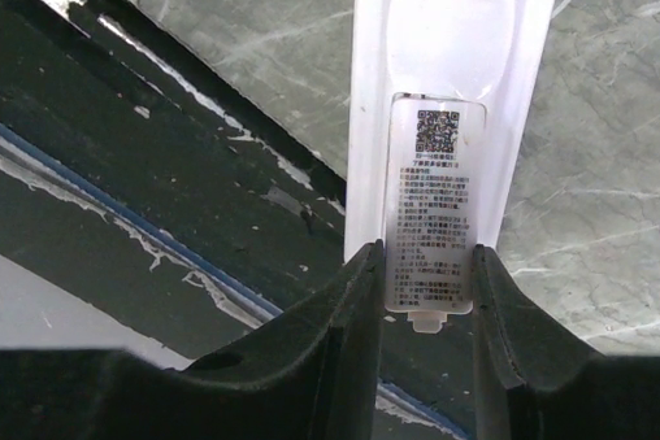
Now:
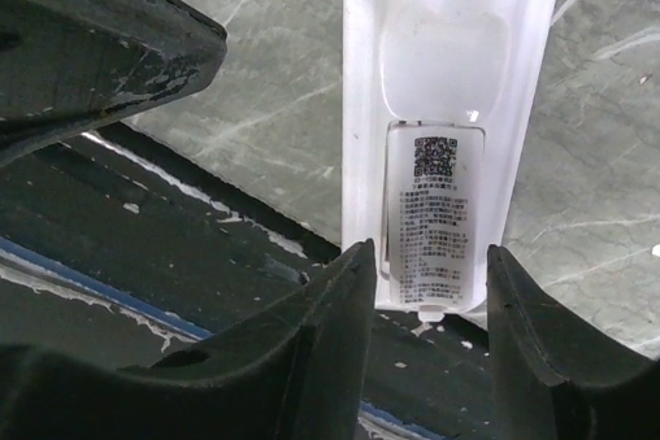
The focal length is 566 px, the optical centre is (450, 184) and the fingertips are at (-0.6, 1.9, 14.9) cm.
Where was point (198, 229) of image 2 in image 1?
[207, 144]
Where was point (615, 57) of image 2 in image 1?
[657, 16]
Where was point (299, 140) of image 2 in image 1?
[325, 61]
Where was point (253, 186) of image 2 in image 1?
[271, 105]
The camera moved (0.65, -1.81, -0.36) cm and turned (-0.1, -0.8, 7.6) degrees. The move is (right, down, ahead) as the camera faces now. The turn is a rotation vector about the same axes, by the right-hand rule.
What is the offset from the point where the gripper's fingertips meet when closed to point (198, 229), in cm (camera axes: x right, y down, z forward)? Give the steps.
Same point in image 1: (207, 144)
Lens distortion: small
With the camera's turn undone = (207, 144) rotated by (0.1, 0.8, -7.6) degrees = (213, 175)
Disparity in y = 175 - 229 = -54 px
Pixels from centre = 175 - 184 = -9 px
Depth = (focal length × move down - pixels from centre × move ahead) / disparity = (566 × (-1.81) - (-9) × (-0.36)) / (-54) = (-1024.46 - 3.24) / (-54) = -1027.7 / (-54) = 19.0 cm
Right of the camera = (x - centre x) × depth / focal length = (198 - 450) × 19.0 / 566 = -8.5 cm
Down from the camera = (y - centre y) × depth / focal length = (229 - 184) × 19.0 / 566 = 1.5 cm
Offset = (right, down, depth) - fingertips = (-8.5, 1.5, 19.0) - (-0.6, 1.9, 14.9) = (-7.9, -0.4, 4.1) cm
Between the fingers? no
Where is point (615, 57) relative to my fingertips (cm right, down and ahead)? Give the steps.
Same point in image 1: (657, 16)
Lens distortion: small
With the camera's turn undone = (657, 16) rotated by (0.1, 0.8, -7.6) degrees = (642, -12)
Disparity in y = -12 - 57 = -69 px
Pixels from centre = -12 - 184 = -196 px
Depth = (focal length × move down - pixels from centre × move ahead) / disparity = (566 × (-1.81) - (-196) × (-0.36)) / (-69) = (-1024.46 - 70.56) / (-69) = -1095.02 / (-69) = 15.9 cm
Right of the camera = (x - centre x) × depth / focal length = (615 - 450) × 15.9 / 566 = 4.6 cm
Down from the camera = (y - centre y) × depth / focal length = (57 - 184) × 15.9 / 566 = -3.6 cm
Offset = (right, down, depth) - fingertips = (4.6, -3.6, 15.9) - (-0.6, 1.9, 14.9) = (5.2, -5.5, 1.0) cm
Between the fingers? no
